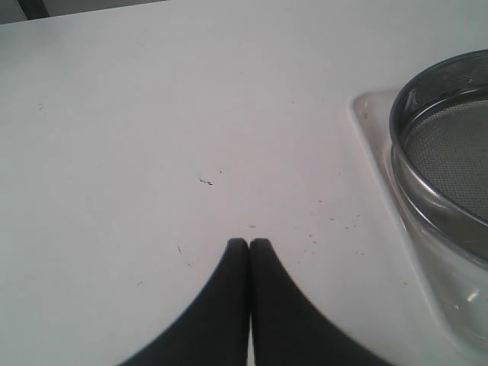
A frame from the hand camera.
Q1. Which direction and how far sideways to align the fingertips with the sieve @ column 449, row 152 (cm)?
A1. Right by 16.5 cm

Q2. Tell me how much farther the gripper must advance to line up with the sieve @ column 449, row 152. Report lengths in cm.
A2. 18.9 cm

